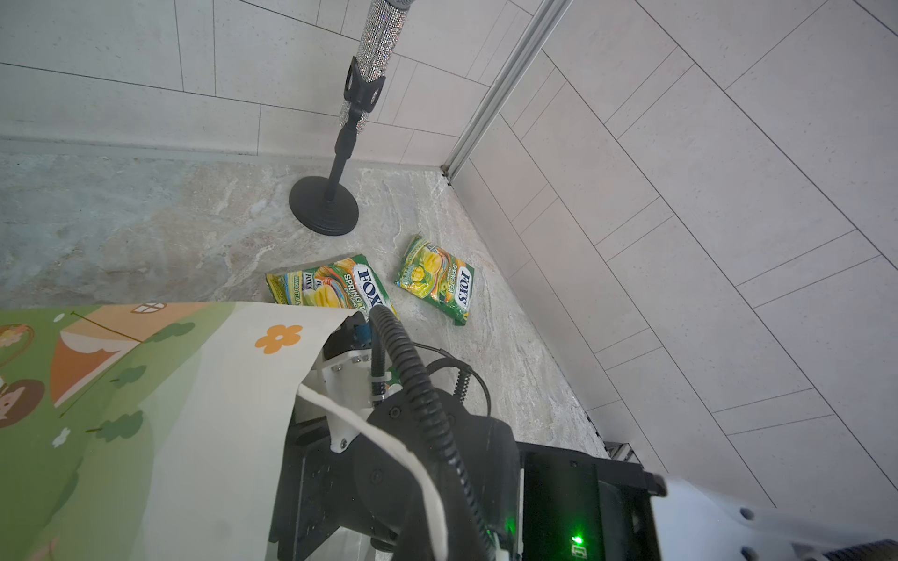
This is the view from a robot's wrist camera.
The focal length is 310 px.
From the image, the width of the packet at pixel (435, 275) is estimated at 14.3 cm.
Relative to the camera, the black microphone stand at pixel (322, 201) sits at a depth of 52.2 cm.
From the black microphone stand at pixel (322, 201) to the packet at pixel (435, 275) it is 22.4 cm.
